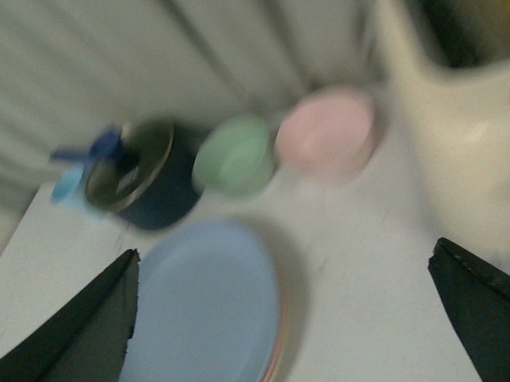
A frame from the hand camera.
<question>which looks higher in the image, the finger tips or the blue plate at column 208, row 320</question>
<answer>the finger tips</answer>
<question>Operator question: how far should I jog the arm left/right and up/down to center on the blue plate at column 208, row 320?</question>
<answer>44 mm to the left and 281 mm down</answer>
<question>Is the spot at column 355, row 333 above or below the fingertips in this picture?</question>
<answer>below</answer>
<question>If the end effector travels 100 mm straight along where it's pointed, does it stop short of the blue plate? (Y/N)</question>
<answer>Y</answer>
